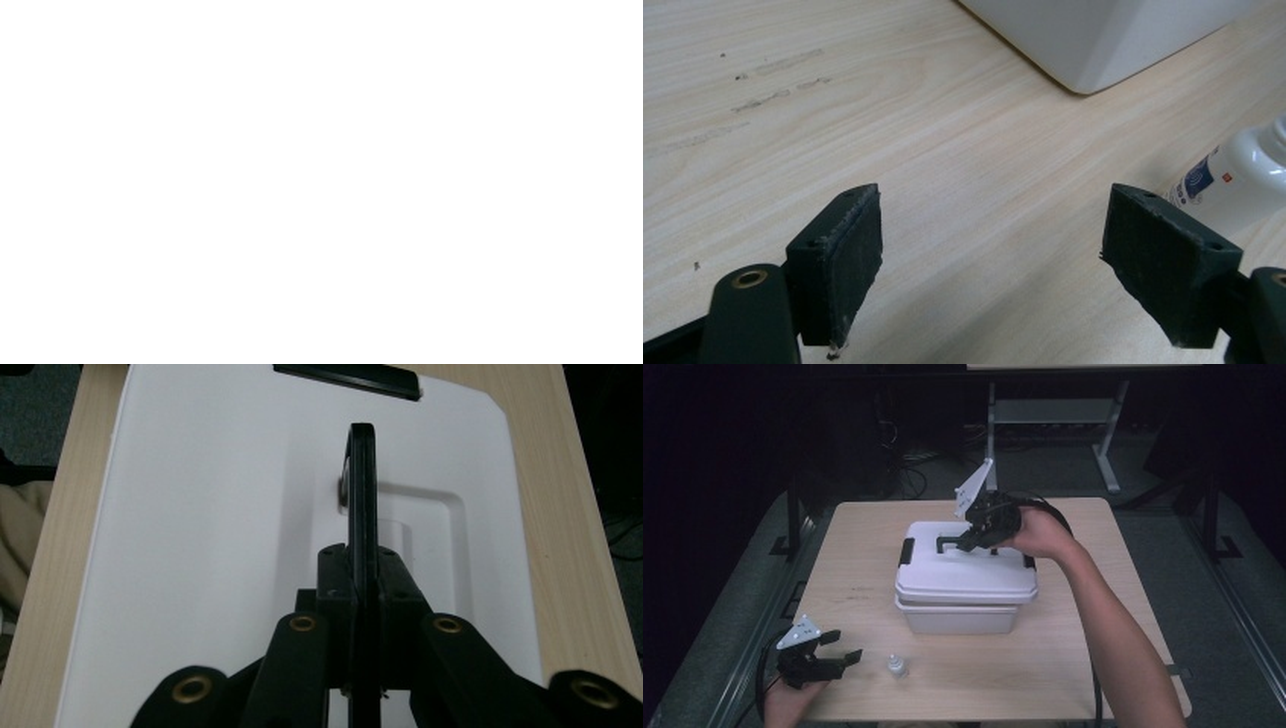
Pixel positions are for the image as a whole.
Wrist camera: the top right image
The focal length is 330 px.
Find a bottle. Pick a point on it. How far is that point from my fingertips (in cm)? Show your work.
Where the fingertips would meet: at (992, 204), depth ≈ 11.4 cm
Bottle: at (1243, 177), depth ≈ 11.8 cm
Forward = object depth - fingertip depth = 11.8 - 11.4 = 0.4 cm
Right of the fingertips ≈ 9.1 cm
Down from the fingertips ≈ -0.9 cm
Distance = √(forward² + right² + down²) = √(0.4² + 9.1² + (-0.9)²) = 9.2 cm
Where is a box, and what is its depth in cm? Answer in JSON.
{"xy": [1099, 38], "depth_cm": 16.5}
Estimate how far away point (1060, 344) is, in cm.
12.4
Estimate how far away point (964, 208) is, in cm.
15.2
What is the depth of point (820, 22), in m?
0.216
